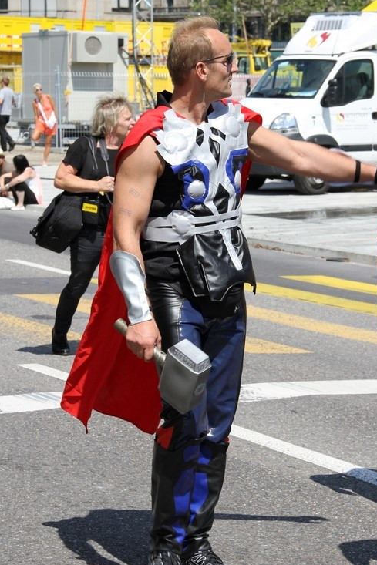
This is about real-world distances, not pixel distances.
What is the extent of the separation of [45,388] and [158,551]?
3.25 m

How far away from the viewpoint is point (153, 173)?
4.08 m

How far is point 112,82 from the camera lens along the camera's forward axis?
33576 mm

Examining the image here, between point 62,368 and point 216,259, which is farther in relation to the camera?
point 62,368

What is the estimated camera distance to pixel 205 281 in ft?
13.5

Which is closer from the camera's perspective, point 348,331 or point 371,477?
point 371,477

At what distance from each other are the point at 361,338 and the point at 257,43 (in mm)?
43913

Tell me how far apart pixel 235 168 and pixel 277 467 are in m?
1.99

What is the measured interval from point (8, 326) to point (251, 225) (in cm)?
809

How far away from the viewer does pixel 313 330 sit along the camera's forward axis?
9.78 m

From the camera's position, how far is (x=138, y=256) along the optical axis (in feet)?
13.3

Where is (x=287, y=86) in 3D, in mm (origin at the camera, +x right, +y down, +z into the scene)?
(1876, -3694, 22179)

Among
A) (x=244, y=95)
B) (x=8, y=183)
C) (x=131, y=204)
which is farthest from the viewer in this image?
(x=244, y=95)

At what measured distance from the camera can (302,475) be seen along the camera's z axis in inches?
222

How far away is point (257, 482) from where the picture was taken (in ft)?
18.0

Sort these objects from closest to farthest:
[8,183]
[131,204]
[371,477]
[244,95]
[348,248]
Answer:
[131,204]
[371,477]
[348,248]
[8,183]
[244,95]

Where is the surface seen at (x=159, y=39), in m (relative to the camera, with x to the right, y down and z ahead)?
(-1.13, -9.61, 46.54)

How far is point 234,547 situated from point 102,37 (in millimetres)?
29264

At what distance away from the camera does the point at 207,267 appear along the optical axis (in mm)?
4148

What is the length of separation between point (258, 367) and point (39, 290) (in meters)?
3.80

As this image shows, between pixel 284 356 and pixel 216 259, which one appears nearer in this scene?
pixel 216 259

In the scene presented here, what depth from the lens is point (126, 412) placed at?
4.45 metres

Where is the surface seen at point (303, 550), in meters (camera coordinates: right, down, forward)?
(0.45, 1.05, 4.61)
